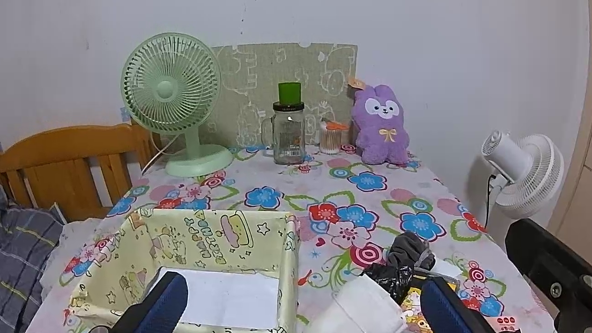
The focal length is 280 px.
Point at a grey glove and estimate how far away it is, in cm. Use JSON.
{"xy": [409, 250], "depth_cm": 32.3}
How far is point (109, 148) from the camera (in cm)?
69.6
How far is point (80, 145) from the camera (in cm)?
67.6
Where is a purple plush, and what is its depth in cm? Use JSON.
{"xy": [379, 126], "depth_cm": 63.9}
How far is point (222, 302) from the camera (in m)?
0.29
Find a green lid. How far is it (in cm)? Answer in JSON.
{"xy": [289, 93], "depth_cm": 58.9}
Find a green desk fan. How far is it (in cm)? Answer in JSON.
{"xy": [171, 90], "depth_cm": 46.5}
